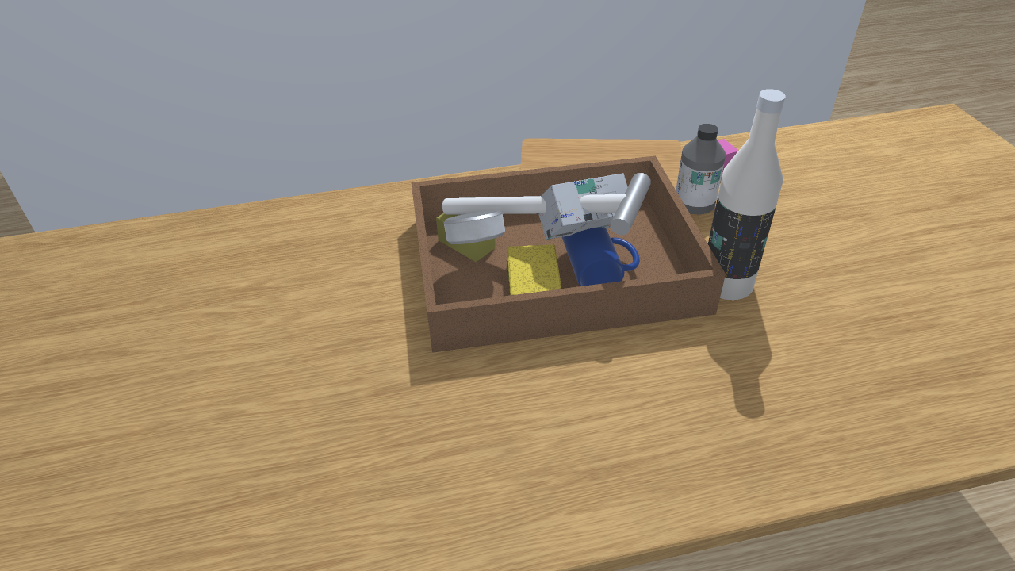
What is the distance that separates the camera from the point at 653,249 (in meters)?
1.14

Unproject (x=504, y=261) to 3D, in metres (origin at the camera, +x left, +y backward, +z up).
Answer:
(0.004, -1.120, 0.037)

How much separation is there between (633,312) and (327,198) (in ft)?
1.90

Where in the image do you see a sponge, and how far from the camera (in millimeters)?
(533, 269), 1049 millimeters

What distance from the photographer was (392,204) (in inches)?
49.07

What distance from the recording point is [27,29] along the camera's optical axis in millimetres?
1335

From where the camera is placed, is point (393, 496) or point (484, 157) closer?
point (393, 496)

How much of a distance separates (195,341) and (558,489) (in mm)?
546

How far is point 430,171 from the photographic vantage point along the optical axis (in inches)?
67.81

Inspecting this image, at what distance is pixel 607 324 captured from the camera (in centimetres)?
100.7

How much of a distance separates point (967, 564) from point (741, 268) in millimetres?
1234

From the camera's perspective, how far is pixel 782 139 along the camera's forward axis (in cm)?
137.7

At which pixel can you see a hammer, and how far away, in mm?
[538,205], 1044 mm

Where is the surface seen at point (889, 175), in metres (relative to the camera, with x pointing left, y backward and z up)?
(-0.667, -1.281, 0.192)

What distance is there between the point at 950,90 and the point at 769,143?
3.14m

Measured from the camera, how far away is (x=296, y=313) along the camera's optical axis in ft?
3.45

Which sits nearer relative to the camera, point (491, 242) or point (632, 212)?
point (632, 212)

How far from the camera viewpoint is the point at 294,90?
59.88 inches

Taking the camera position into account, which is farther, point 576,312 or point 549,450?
point 576,312
